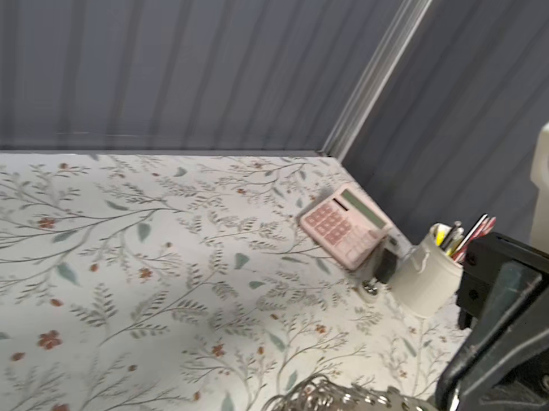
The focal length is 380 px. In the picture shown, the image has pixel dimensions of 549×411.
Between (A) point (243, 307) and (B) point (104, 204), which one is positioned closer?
(A) point (243, 307)

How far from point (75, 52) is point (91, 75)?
3.2 cm

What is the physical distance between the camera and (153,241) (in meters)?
0.48

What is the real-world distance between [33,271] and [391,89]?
2.228 feet

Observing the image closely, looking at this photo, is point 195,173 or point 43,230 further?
point 195,173

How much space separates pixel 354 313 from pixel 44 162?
42.1 centimetres

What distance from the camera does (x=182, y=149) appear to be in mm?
677

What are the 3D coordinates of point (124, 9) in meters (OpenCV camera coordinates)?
(-0.163, -0.207, 0.493)

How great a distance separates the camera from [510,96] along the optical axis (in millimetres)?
621

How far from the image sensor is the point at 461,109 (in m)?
0.69

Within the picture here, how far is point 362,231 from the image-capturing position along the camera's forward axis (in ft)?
2.10

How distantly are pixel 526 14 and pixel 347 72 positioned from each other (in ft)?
1.07

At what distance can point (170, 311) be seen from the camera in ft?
1.38

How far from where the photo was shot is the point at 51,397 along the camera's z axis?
12.73 inches

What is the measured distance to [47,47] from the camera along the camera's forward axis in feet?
1.58

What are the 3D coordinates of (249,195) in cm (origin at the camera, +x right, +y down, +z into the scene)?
(-3.4, -1.3, 62.6)

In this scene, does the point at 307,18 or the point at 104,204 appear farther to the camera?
the point at 307,18

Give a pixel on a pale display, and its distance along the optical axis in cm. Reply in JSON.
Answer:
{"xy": [342, 226], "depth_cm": 63.5}
